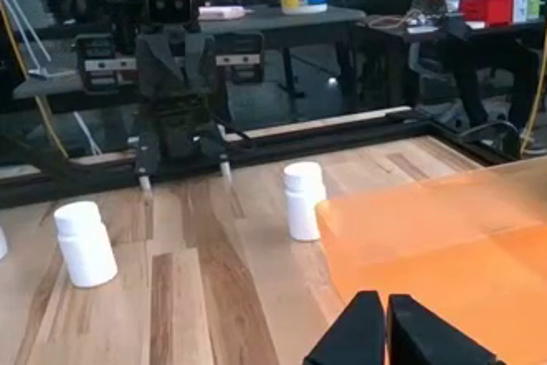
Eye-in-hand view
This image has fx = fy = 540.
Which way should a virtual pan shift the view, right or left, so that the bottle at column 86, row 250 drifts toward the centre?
left
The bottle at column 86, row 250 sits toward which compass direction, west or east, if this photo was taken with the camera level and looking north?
west
